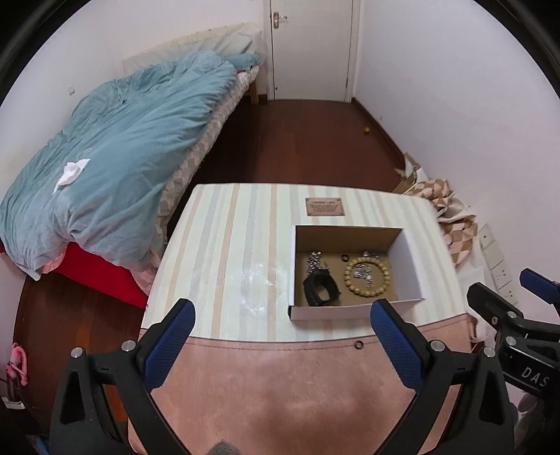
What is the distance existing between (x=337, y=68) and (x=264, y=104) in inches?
34.65

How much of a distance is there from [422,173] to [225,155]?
1.174 m

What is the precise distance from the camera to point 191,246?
0.367m

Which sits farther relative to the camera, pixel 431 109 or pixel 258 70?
pixel 258 70

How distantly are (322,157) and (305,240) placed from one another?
1.102 metres

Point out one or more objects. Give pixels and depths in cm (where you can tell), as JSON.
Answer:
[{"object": "pink mat", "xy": [280, 385], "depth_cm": 23.5}, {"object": "small dark ring", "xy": [345, 258]}, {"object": "shallow cardboard box", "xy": [406, 266], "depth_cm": 28.0}, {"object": "wooden bead bracelet", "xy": [382, 289]}, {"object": "brown label", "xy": [324, 207], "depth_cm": 41.7}, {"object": "black band", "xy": [320, 289]}]

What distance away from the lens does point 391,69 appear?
1.047 m

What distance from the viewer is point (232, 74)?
0.902 metres

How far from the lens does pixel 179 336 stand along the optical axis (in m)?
0.085

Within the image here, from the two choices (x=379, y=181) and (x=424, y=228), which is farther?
(x=379, y=181)

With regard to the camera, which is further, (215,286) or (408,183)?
(408,183)

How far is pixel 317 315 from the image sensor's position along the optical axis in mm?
261

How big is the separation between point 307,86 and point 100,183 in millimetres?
2263

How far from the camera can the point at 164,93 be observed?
62.0 cm

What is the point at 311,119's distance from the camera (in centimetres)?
164.0

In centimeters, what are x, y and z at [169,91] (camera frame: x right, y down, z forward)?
(-49.2, -64.1, 68.3)

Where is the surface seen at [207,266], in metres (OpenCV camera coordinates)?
(-0.124, 0.049, 0.343)

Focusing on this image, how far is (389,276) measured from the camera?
0.319m
